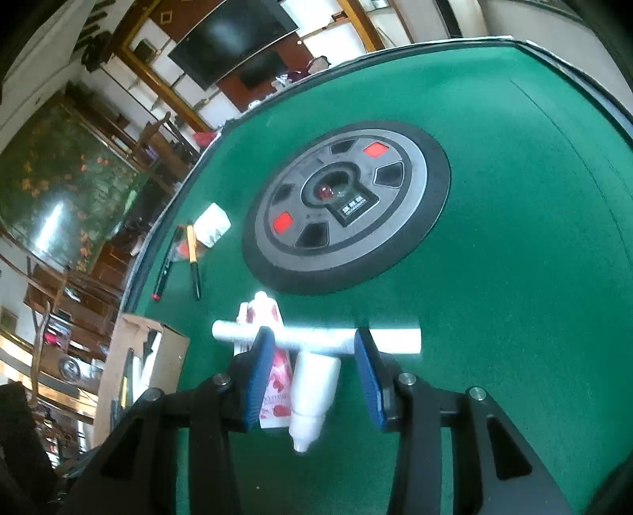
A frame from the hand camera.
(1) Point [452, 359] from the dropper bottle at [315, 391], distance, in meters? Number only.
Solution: 0.076
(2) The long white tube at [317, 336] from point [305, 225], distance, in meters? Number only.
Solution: 0.113
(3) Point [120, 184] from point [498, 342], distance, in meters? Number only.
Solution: 3.403
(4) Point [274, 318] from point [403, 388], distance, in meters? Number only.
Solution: 0.115
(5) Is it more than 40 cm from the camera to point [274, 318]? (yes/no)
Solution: no
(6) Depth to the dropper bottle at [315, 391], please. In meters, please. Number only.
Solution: 0.118
